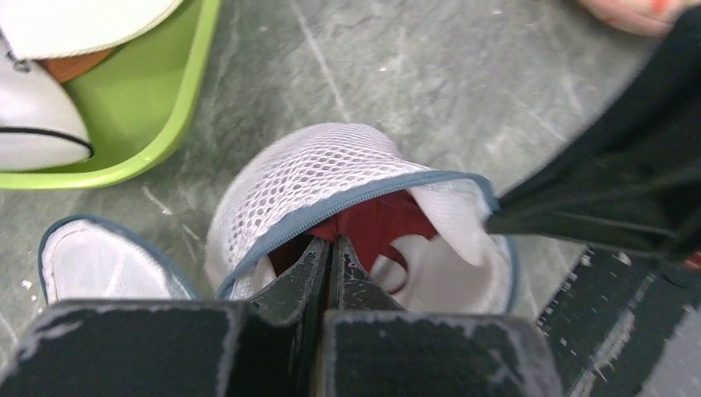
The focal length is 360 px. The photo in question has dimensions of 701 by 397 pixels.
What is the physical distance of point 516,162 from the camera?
32.7 cm

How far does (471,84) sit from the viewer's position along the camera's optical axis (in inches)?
12.93

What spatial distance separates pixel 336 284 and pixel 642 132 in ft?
0.432

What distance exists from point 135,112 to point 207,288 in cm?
14.6

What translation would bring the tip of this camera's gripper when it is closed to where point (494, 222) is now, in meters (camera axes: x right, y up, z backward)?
(0.084, 0.006, -0.041)

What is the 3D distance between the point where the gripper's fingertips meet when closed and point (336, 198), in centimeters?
2.0

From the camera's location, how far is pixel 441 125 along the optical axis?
1.045 ft

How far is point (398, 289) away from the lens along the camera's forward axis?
256 mm

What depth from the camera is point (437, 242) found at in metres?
0.238

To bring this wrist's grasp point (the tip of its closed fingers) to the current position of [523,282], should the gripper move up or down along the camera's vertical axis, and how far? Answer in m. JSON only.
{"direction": "down", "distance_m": 0.055}

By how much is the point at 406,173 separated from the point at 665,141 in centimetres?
9.2

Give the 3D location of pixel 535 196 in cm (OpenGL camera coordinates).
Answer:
(9.0, 0.2, -17.3)

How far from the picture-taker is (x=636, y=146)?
0.136m

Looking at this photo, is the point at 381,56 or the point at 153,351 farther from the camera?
the point at 381,56

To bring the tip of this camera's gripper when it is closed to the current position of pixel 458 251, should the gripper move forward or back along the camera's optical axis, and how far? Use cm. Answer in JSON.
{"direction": "forward", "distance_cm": 5.8}

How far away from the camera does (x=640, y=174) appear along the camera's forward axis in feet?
0.436

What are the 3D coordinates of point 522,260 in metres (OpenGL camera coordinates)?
(0.154, -0.053, -0.316)

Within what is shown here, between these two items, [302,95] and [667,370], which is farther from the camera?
[667,370]

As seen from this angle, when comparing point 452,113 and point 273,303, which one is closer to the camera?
point 273,303

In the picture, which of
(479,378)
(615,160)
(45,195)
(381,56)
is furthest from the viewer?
(381,56)

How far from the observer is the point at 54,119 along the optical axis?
231 millimetres

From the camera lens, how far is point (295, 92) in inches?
11.79

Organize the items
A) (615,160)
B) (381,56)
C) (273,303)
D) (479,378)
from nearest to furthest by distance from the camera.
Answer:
(479,378)
(273,303)
(615,160)
(381,56)

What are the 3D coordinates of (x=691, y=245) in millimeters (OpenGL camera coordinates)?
(147, -19, -152)

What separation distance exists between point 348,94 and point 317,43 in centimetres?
5.2

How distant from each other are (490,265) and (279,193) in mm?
127

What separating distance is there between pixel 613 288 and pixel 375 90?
284 mm
